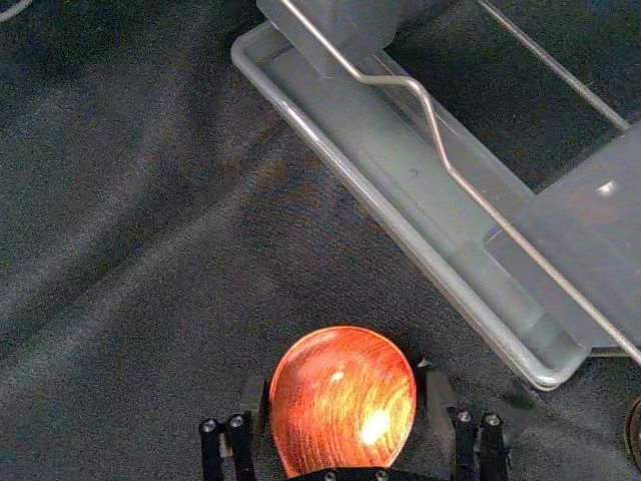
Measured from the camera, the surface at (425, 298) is 19.6 cm away.
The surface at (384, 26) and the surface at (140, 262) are 15.7 cm apart.
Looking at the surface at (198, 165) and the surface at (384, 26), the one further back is the surface at (198, 165).
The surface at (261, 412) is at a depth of 14.2 cm.
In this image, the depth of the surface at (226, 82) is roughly 22.8 cm.
